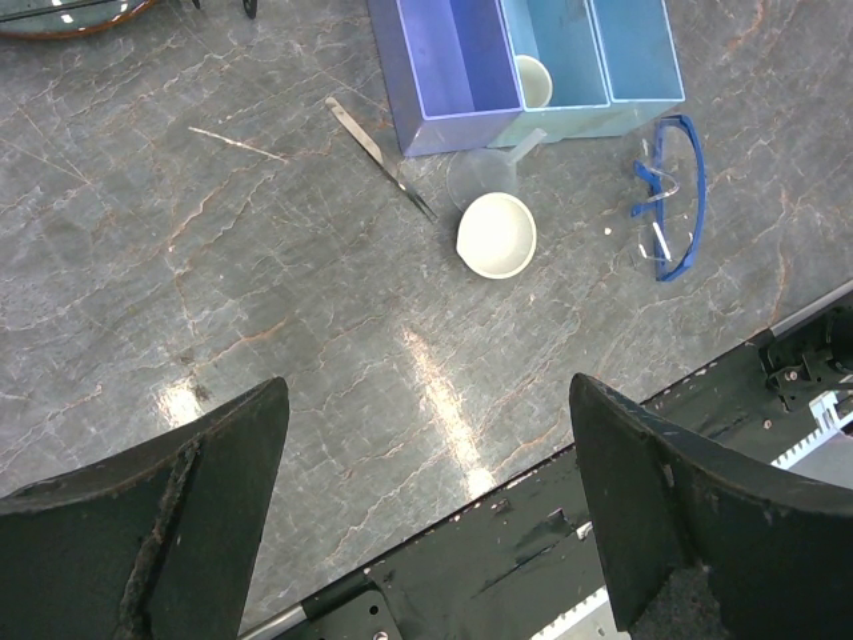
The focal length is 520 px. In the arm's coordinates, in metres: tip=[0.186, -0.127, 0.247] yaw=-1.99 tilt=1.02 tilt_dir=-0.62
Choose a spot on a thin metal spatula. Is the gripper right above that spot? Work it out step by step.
Thin metal spatula: pixel (344, 119)
Where the gripper would land: (334, 382)
Offset right in the picture ≈ 0.004 m
Offset up in the picture ≈ 0.199 m
Picture right, in the arm's axes = (cos(yaw), sin(yaw)) = (cos(-1.99), sin(-1.99)) = (-0.407, -0.913)
Picture up, in the arm's axes = (-sin(yaw), cos(yaw)) = (0.913, -0.407)
Move = offset right · picture right + offset up · picture up = 0.004 · (-0.407, -0.913) + 0.199 · (0.913, -0.407) = (0.180, -0.085) m
Goal = tip + move = (0.186, -0.127) + (0.180, -0.085) = (0.366, -0.212) m
Distance to move = √(0.180² + (-0.085)²) = 0.199 m
Lined up (within 0.02 m)? 0.199 ≥ 0.02, so no
